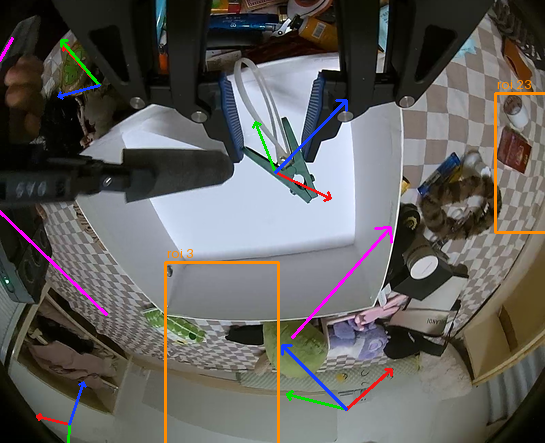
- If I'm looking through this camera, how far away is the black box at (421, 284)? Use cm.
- around 30.3 cm
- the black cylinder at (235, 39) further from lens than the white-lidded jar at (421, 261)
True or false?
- false
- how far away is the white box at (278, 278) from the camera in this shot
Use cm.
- around 29.0 cm
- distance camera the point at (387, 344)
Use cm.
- around 42.3 cm
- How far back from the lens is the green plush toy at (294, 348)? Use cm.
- around 31.9 cm
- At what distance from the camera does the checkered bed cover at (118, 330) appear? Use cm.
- around 71.2 cm
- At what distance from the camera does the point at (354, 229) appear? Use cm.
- around 29.6 cm
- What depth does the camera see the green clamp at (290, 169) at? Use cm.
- around 12.1 cm
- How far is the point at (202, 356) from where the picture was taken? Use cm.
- around 71.1 cm
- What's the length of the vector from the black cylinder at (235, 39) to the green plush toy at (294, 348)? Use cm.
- around 46.4 cm
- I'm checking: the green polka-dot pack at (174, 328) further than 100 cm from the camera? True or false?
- false
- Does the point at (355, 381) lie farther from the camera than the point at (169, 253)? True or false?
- true
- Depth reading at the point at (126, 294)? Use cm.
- around 48.3 cm
